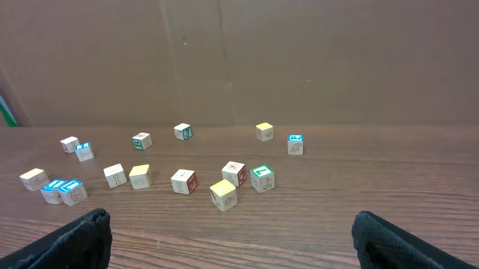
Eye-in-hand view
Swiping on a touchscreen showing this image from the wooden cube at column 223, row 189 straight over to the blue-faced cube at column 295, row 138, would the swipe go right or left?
Right.
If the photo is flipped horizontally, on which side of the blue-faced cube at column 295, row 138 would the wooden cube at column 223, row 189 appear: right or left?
Right.
